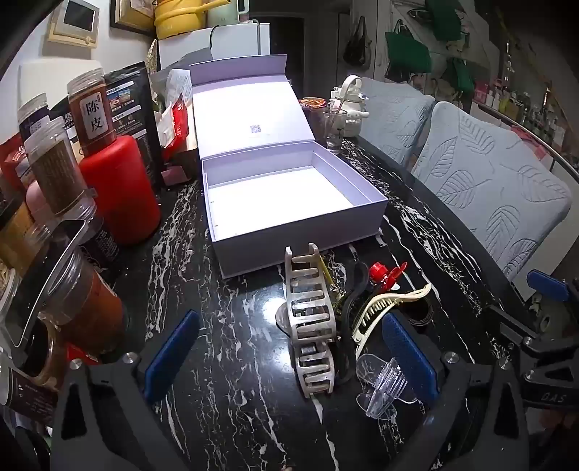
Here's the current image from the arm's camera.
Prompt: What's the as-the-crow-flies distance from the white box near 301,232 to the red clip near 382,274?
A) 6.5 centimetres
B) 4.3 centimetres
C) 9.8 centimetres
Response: C

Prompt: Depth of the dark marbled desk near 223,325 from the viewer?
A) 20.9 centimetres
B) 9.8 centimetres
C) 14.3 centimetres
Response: A

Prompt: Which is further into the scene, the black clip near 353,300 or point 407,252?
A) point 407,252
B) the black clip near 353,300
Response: A

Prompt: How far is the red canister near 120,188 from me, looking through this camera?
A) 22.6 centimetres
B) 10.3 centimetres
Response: A

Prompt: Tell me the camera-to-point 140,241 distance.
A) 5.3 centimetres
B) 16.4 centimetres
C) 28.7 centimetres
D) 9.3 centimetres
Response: C

